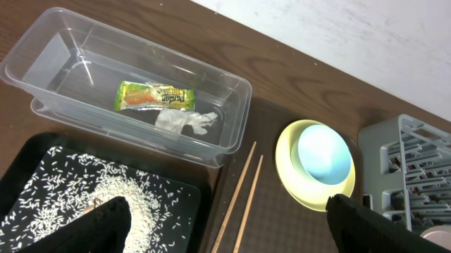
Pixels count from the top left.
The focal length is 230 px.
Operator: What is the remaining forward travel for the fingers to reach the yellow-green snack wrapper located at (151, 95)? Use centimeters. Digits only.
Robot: 32.0
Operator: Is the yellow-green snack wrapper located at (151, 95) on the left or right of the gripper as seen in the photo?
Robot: left
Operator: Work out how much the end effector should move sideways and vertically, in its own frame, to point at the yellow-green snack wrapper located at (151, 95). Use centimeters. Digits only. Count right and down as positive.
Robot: -13.6, 5.8
